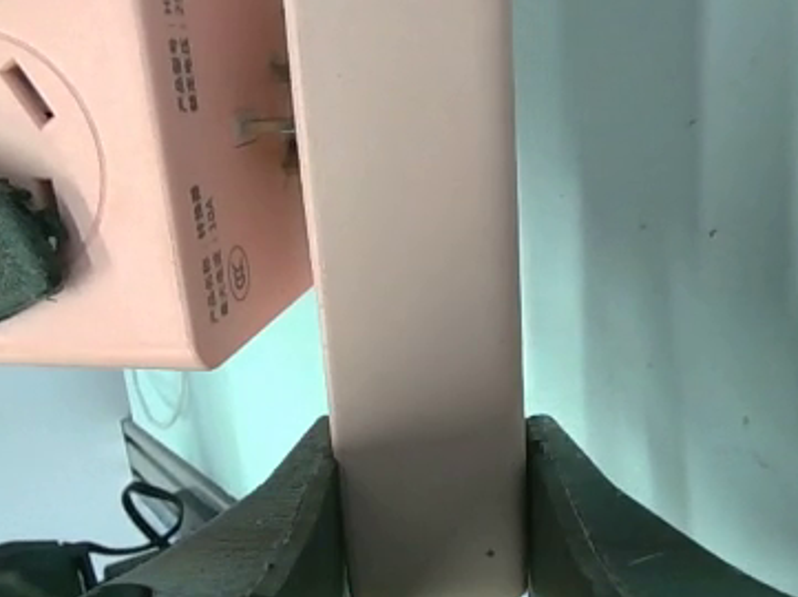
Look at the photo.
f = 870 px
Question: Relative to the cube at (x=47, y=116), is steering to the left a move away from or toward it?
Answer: Toward.

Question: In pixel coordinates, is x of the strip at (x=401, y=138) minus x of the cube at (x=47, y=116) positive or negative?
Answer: Positive.

